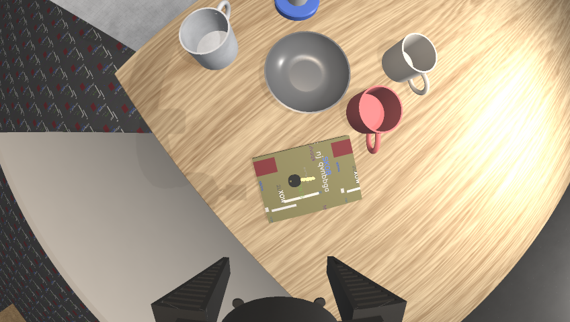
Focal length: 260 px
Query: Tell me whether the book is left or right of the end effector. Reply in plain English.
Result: To bring the tool in line with the book, nudge it right.
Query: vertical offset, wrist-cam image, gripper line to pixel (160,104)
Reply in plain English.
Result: For the arm to point straight at pixel (160,104), its up/down shift in the gripper's own frame is 160 mm up.
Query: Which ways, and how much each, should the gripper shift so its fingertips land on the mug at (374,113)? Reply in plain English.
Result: Your fingertips get to the mug at (374,113) if you move the hand 190 mm right, 139 mm up and 317 mm forward.
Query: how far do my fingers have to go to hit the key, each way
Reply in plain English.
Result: Along the gripper's own axes, the key is offset from the fingertips by 37 mm right, 14 mm up and 296 mm forward.
